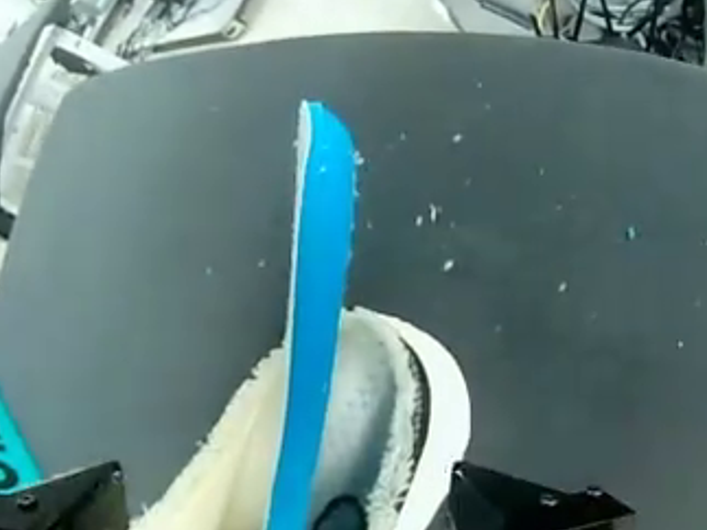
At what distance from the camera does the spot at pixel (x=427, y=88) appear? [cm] Approximately 21.8cm.
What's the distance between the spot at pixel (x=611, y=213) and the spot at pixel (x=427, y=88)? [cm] Estimated: 10.7cm.
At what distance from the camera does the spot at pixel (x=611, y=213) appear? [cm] Somewhere near 16.1cm.
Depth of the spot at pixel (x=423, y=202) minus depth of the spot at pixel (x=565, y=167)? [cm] The spot at pixel (x=423, y=202) is 2.9cm farther back.
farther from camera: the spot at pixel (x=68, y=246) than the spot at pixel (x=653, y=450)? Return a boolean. True
